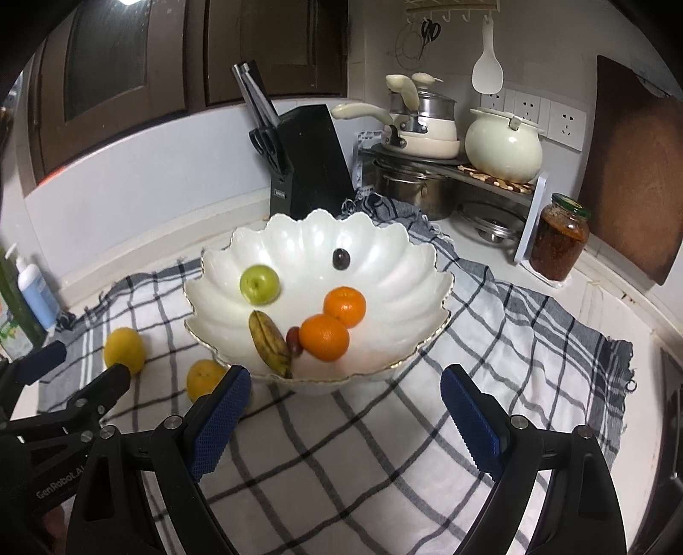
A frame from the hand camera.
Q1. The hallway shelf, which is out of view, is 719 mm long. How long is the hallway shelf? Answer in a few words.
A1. 719 mm long

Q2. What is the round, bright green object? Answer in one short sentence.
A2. It is a green apple.

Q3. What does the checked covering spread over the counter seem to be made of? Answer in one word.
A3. Fabric

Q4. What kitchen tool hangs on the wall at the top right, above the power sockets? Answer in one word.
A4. Spatula

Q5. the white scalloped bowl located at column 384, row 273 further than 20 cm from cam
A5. yes

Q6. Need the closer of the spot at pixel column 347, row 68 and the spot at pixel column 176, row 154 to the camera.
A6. The spot at pixel column 176, row 154 is closest.

